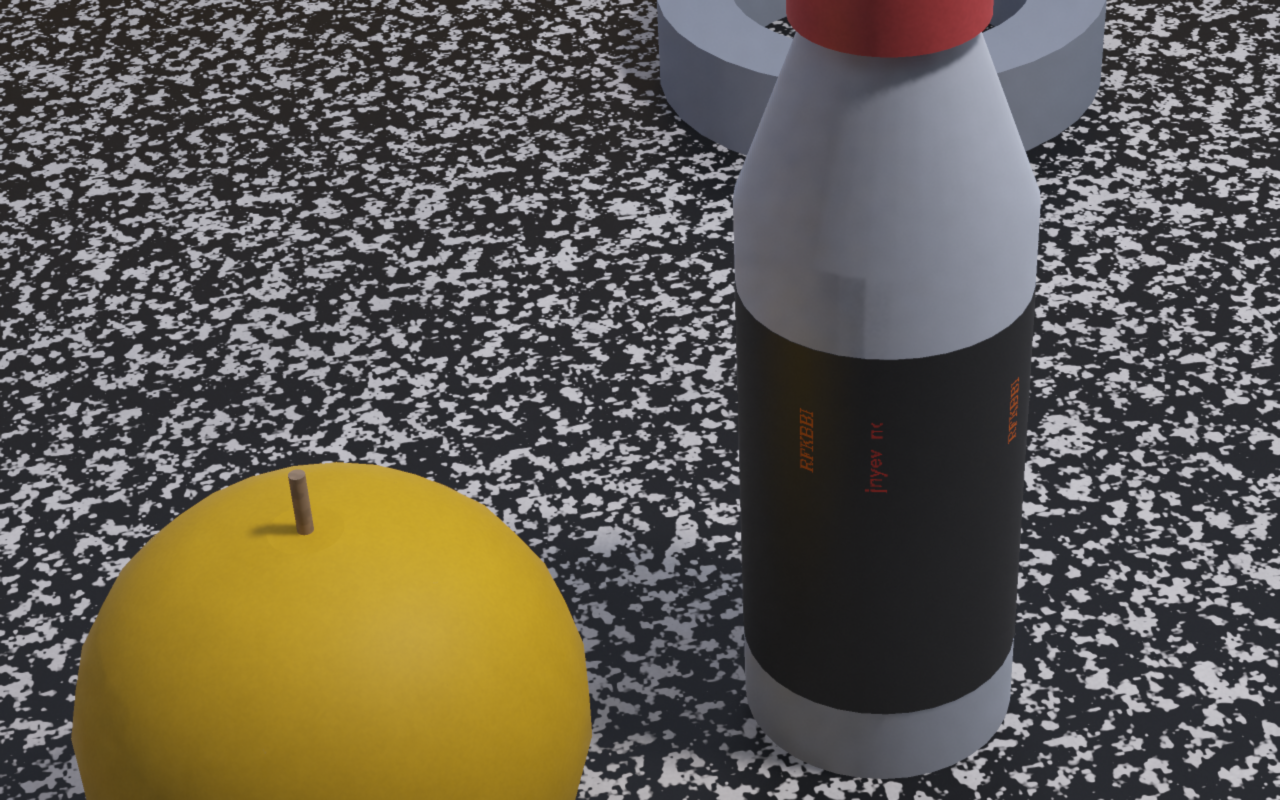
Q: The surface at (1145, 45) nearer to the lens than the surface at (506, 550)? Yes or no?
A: no
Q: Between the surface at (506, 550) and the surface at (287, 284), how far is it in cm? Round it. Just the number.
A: 20
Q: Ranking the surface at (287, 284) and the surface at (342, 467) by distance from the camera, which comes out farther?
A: surface at (287, 284)
